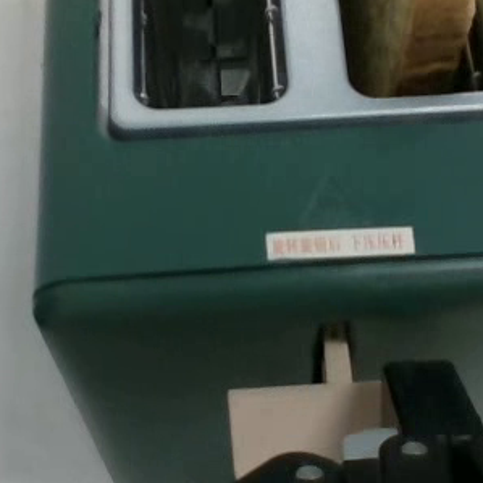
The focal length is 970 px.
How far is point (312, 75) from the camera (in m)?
0.208
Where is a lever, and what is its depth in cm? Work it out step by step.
Pixel: (285, 427)
Endpoints: (233, 458), (357, 382)
Size in pixels = √((357 − 233)² + (458 − 382)²) = 145 px
True size ≈ 3.0 cm
Depth = focal length × true size ÷ size in pixels = 970 × 3.0 ÷ 145 = 20.1 cm
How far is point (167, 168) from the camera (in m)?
0.199
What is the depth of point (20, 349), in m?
0.358
